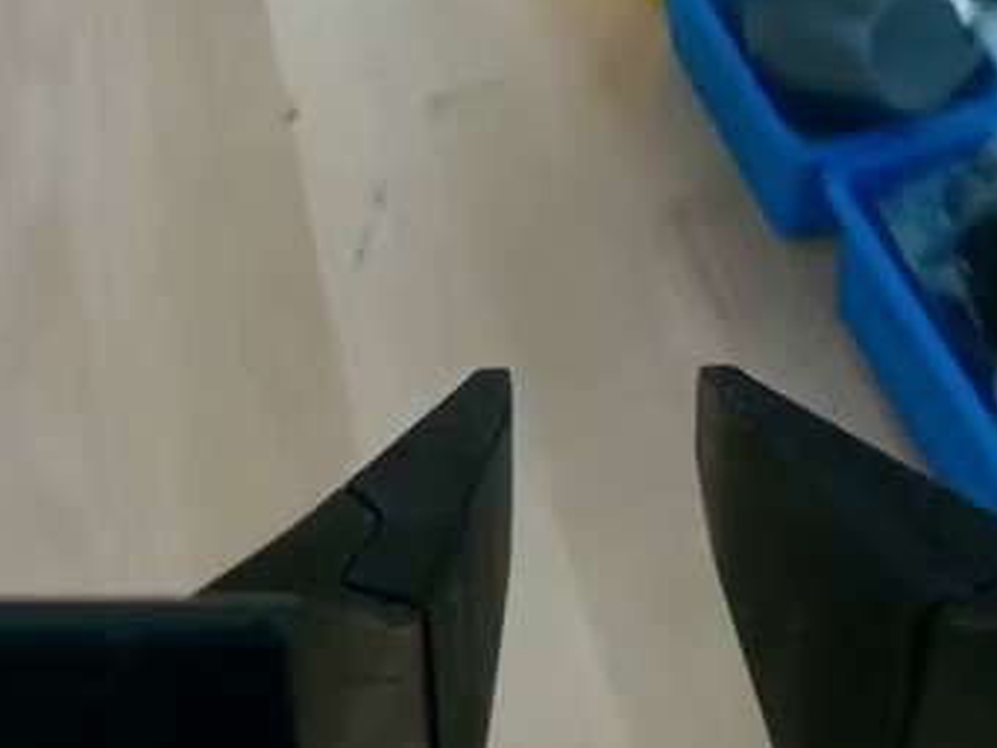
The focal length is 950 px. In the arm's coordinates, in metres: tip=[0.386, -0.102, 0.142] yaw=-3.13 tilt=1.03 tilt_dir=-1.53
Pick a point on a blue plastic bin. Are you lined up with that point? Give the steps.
Blue plastic bin: pixel (957, 432)
Going straight down, the gripper lands at: (581, 701)
Error right in the picture ≈ 0.086 m
Error up in the picture ≈ 0.046 m
Picture right, in the arm's axes = (cos(yaw), sin(yaw)) = (cos(-3.13), sin(-3.13)) = (-1.000, -0.012)
Picture up, in the arm's axes = (-sin(yaw), cos(yaw)) = (0.012, -1.000)
Move = error right * picture right + error up * picture up = 0.086 * (-1.000, -0.012) + 0.046 * (0.012, -1.000) = (-0.085, -0.047) m
Target = tip + move = (0.386, -0.102) + (-0.085, -0.047) = (0.301, -0.149) m
Distance to move = sqrt((-0.085)^2 + (-0.047)^2) = 0.097 m
Lined up (within 0.02 m)? 0.097 >= 0.02, so no
